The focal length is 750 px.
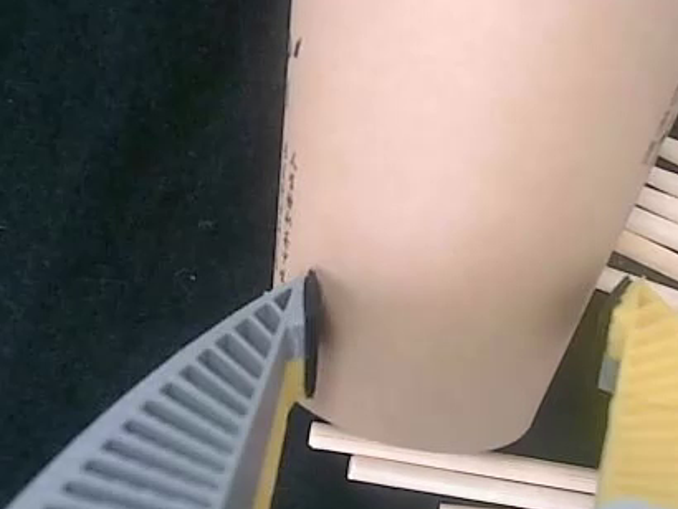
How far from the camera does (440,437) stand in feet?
0.443

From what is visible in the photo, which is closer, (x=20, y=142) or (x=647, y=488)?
(x=647, y=488)

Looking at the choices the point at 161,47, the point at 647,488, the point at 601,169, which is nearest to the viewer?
the point at 647,488

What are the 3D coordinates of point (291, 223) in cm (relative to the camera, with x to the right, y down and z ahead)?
(-0.8, -0.5, 13.4)

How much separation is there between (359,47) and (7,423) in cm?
12.2

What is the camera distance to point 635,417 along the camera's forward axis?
3.78 inches

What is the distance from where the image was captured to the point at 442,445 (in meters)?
0.136

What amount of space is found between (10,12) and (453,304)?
0.110 meters

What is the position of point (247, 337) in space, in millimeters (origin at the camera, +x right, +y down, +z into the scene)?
(-13, 12, 114)

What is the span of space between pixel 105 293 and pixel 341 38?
0.291ft

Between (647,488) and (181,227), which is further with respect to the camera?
(181,227)

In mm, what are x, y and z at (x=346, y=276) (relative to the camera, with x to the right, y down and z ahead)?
(1, 4, 124)

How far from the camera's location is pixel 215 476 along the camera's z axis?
9.0 cm

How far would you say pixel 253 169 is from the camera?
0.163 meters

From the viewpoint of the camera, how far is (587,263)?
121mm

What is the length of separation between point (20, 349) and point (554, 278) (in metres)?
0.117

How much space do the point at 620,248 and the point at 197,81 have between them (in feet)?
0.328

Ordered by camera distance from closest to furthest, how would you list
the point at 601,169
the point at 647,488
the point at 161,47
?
the point at 647,488 → the point at 601,169 → the point at 161,47

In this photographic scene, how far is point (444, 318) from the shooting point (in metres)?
0.121

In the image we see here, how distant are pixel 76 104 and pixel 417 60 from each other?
89 mm

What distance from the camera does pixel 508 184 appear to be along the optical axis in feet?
0.352

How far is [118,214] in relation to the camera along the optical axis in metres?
0.166

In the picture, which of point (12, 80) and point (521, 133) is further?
point (12, 80)
